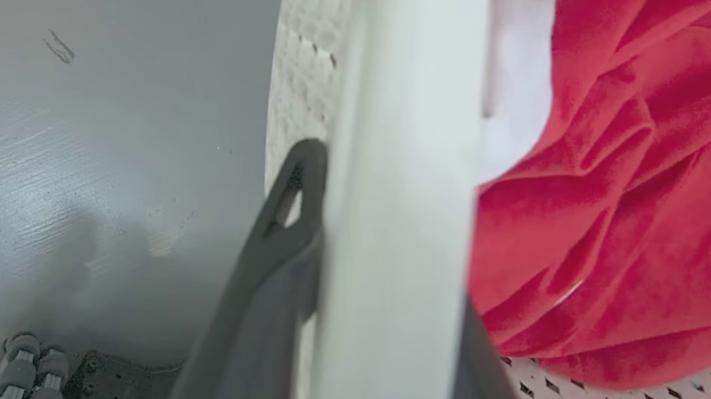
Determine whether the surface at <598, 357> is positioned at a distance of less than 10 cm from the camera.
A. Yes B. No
B
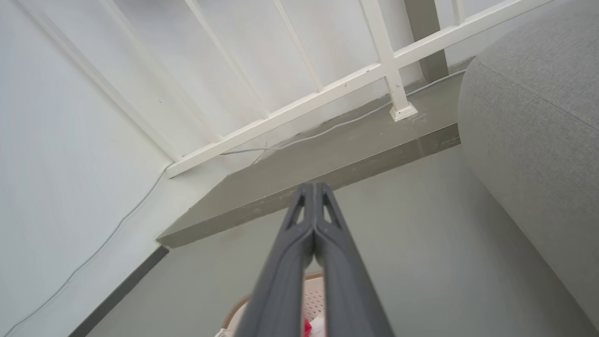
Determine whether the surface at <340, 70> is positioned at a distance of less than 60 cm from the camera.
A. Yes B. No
B
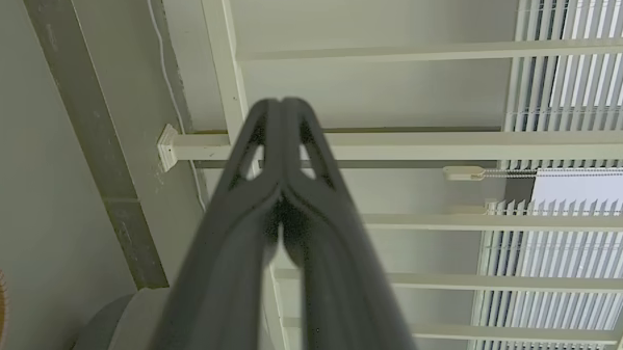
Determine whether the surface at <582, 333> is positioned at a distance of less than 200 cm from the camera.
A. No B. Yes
B
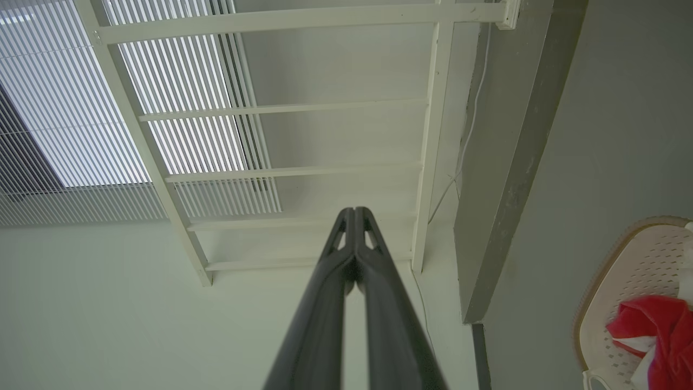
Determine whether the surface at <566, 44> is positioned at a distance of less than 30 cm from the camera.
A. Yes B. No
B
